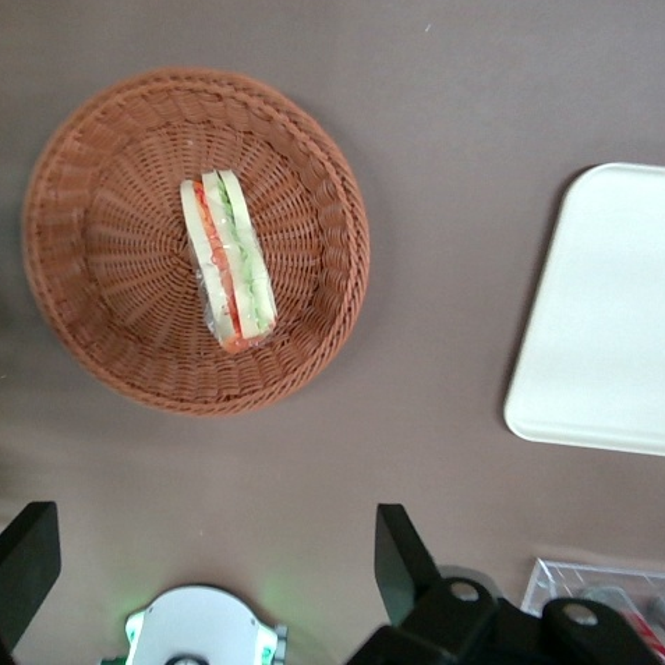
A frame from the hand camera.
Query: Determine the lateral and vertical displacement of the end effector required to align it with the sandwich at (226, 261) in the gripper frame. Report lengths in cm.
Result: left: 1.3, then up: 6.8
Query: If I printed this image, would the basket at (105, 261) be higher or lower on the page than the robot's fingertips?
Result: higher
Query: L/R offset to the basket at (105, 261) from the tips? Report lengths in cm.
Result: left: 13.1
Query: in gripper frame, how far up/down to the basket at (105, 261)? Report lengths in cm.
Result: up: 6.6
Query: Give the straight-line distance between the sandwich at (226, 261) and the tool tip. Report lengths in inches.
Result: 10.6
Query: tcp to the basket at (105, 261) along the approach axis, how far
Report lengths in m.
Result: 0.356
